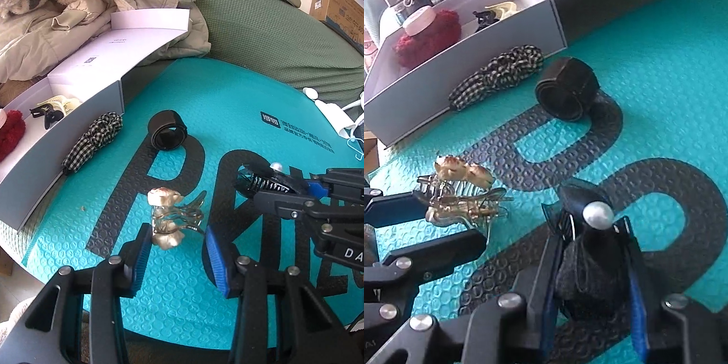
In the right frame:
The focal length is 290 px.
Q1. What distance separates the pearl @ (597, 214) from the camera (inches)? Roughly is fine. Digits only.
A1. 4

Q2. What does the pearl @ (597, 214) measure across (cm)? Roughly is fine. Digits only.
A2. 1

